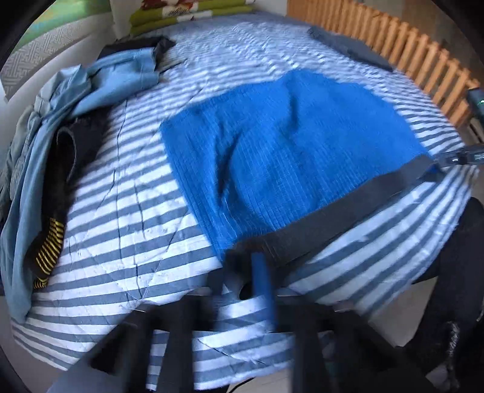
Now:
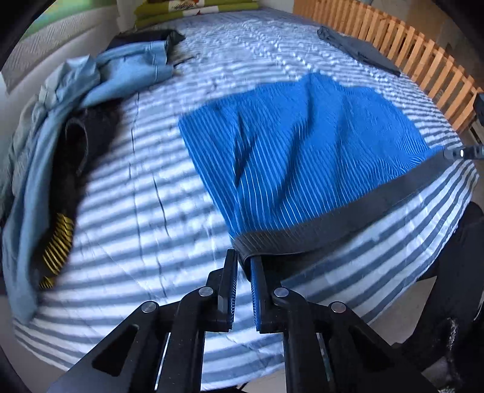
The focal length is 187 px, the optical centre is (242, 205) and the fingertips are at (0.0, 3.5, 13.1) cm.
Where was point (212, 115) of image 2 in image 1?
[192, 118]
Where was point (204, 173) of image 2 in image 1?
[181, 177]
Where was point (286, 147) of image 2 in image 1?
[267, 147]
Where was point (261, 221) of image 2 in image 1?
[238, 223]
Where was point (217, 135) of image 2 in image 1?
[195, 139]
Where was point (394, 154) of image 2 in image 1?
[385, 150]
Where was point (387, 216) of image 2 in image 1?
[376, 215]
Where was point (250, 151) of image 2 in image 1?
[231, 153]
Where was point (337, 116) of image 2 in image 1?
[322, 113]
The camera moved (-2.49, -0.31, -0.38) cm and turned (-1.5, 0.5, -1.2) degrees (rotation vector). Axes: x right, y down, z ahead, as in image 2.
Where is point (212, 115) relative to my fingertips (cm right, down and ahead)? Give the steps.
In image 1: (192, 118)
Lens distortion: too large to triangulate
Depth by eye ≈ 20.9 cm
Right of the camera ≈ -3.7 cm
Down from the camera ≈ -11.2 cm
Offset = (right, down, depth) - fingertips = (-3.7, -11.2, 20.9) - (0.0, 3.5, 13.1) = (-3.7, -14.7, 7.8) cm
Between the fingers? no
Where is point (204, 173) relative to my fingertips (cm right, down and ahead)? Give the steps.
In image 1: (181, 177)
Lens distortion: too large to triangulate
Depth by eye ≈ 17.7 cm
Right of the camera = (x - centre x) × depth / focal length = (204 - 242) × 17.7 / 187 = -3.6 cm
Down from the camera = (y - centre y) × depth / focal length = (173 - 205) × 17.7 / 187 = -3.0 cm
Offset = (right, down, depth) - fingertips = (-3.6, -3.0, 17.7) - (0.0, 3.5, 13.1) = (-3.6, -6.5, 4.6) cm
Between the fingers? no
